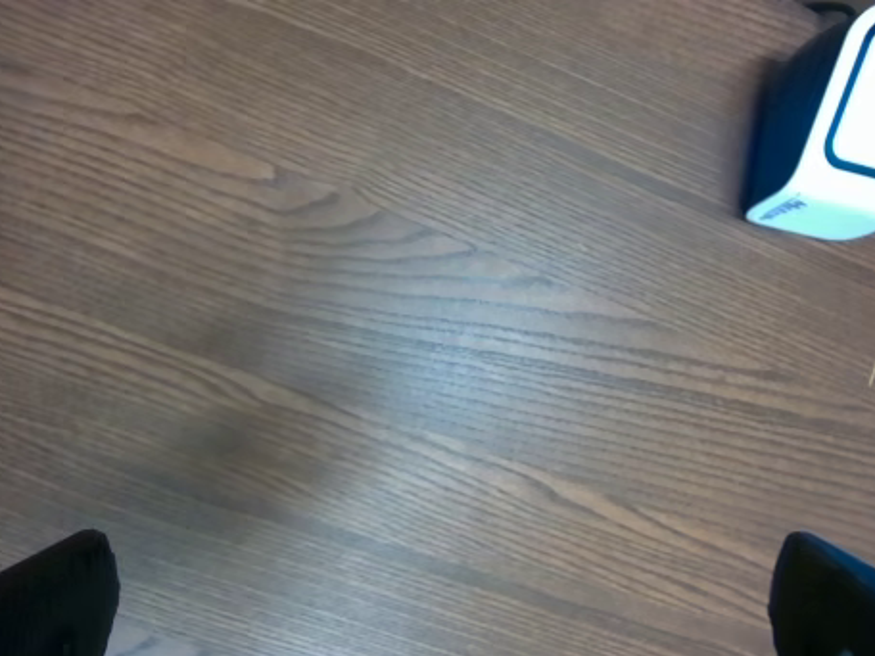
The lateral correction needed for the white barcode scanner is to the right.
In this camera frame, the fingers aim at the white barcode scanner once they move up.
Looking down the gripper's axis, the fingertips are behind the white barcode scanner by 317mm.
